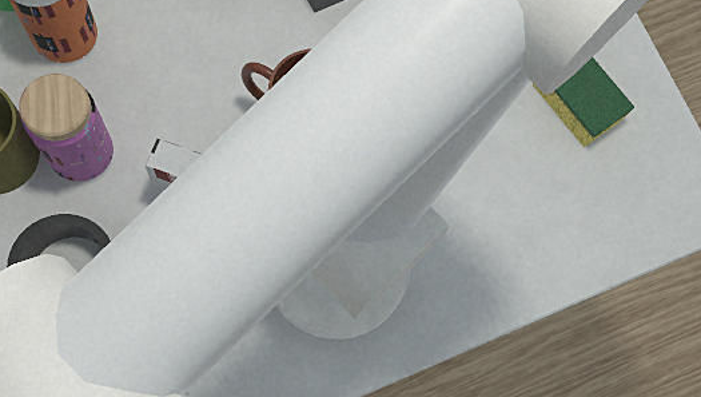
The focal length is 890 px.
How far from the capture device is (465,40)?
42.3 cm

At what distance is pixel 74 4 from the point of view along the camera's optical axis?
83.4 cm

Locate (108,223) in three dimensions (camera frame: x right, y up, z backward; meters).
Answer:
(-0.236, -0.025, -0.871)

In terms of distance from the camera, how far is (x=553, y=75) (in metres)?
0.44

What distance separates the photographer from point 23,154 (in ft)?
2.75

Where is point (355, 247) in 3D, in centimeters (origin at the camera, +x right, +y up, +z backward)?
(0.4, -3.7, -66.2)

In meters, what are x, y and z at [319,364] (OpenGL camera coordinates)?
(-0.029, -0.158, -0.849)

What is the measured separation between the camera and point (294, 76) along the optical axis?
17.24 inches

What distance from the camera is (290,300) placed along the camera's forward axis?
0.83 metres

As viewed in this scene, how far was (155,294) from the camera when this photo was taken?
0.42 meters

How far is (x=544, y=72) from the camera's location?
44.0cm

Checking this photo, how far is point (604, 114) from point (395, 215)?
38.2cm

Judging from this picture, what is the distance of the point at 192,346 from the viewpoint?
0.43 metres
